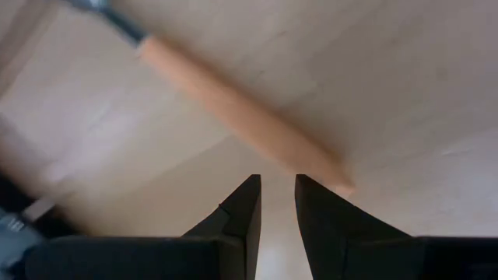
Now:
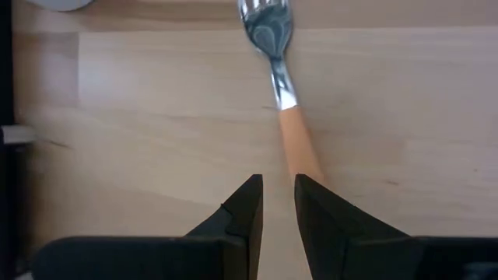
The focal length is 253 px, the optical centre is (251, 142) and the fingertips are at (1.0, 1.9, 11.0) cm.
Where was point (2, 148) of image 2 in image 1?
[37, 223]
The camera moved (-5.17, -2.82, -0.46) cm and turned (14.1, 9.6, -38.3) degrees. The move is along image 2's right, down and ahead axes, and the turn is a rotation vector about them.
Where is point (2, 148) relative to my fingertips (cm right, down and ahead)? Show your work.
Match in image 1: (37, 223)
Lens distortion: small
Corrected for the turn = (37, 223) rotated by (-14.1, -9.6, 38.3) degrees = (-86, 105)
Disparity in x = -86 − 2 = -88 px
Pixels from centre = -86 − 251 = -337 px
Depth = (focal length × move right − pixels from centre × move ahead) / disparity = (253 × (-5.17) − (-337) × (-0.46)) / (-88) = (-1308.01 − 155.02) / (-88) = -1463.03 / (-88) = 16.6 cm
Right of the camera ≈ -16.5 cm
Down from the camera ≈ 0.4 cm
Offset = (right, down, depth) − fingertips = (-16.5, 0.4, 16.6) − (1.0, 1.9, 11.0) = (-17.5, -1.5, 5.6) cm
Would the fingertips close on that exact spot? no
